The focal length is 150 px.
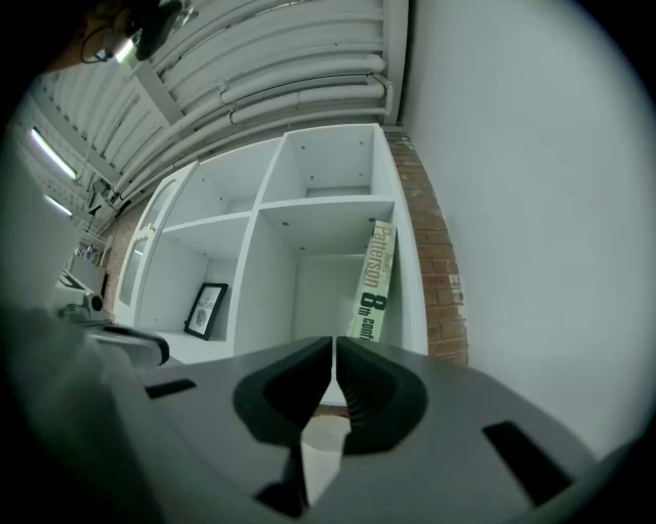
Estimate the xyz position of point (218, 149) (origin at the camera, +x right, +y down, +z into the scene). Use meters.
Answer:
(-0.955, -0.948, 0.993)

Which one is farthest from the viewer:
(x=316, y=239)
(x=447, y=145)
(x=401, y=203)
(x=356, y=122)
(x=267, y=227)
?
(x=356, y=122)

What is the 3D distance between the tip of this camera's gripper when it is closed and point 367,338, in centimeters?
11.3

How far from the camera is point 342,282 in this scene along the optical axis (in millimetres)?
449

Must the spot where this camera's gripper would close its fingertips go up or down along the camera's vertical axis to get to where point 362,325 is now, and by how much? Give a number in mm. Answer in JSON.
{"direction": "down", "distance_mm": 36}

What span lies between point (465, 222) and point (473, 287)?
0.23m

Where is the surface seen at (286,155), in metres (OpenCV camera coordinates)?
(-0.127, -0.308, 0.394)

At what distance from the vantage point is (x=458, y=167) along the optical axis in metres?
0.42

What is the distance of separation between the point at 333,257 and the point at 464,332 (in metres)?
0.53

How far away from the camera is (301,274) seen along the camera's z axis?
18.67 inches

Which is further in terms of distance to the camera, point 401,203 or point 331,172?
point 331,172

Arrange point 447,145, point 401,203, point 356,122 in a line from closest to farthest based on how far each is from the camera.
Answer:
point 401,203 < point 447,145 < point 356,122

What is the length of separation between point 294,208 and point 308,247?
165 mm

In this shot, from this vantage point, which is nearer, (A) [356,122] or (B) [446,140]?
(B) [446,140]

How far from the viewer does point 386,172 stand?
28.1 cm

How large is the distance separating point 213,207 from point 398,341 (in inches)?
31.90

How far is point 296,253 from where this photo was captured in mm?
471

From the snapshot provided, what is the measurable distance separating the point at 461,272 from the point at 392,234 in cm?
46.0

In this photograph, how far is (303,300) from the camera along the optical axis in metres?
0.45

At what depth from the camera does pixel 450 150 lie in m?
0.44

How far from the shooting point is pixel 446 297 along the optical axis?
0.47 m

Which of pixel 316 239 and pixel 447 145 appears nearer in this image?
pixel 316 239

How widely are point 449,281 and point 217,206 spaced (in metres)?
1.01

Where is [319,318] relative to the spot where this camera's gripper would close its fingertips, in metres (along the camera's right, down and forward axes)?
(-0.023, 0.115, 0.317)

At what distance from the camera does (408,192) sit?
0.65 meters

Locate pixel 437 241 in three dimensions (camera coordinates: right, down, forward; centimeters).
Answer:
(42.9, -7.6, 54.7)

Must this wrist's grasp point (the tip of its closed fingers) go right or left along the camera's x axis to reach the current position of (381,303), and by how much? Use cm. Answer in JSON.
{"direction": "right", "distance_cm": 7.9}
